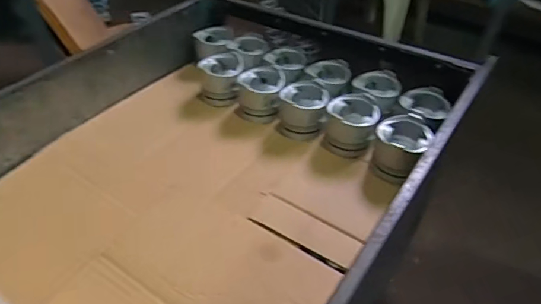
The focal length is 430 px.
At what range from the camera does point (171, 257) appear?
2.265 feet

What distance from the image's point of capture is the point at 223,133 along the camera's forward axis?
97.6 centimetres

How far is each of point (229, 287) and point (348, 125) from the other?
0.41 m

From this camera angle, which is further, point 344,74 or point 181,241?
point 344,74

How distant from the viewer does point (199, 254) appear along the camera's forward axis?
69.1cm

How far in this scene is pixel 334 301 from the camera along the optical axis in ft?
1.59

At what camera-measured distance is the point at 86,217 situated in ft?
2.84

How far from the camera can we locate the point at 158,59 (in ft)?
3.59

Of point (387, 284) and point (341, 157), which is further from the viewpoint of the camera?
point (387, 284)

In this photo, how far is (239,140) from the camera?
956 millimetres

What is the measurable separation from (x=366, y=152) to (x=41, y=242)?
672 millimetres

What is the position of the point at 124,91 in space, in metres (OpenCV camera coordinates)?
(-0.357, -0.148, 1.044)

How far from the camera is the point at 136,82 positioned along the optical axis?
1061 mm

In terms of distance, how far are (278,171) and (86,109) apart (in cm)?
46.0

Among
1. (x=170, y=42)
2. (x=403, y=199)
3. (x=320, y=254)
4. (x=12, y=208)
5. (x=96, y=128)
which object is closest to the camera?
(x=403, y=199)

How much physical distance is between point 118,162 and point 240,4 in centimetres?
51.6

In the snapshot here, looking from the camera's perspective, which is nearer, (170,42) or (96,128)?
(96,128)

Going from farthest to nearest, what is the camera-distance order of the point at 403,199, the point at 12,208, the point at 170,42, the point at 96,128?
the point at 170,42
the point at 96,128
the point at 12,208
the point at 403,199

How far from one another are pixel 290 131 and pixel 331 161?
12.4cm

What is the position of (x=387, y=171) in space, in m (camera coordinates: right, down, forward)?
(0.230, 0.039, 0.841)

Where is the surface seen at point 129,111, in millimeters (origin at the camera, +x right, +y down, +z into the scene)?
(-334, -94, 1003)

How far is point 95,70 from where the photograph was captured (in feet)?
3.10

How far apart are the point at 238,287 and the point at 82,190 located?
1.411 ft
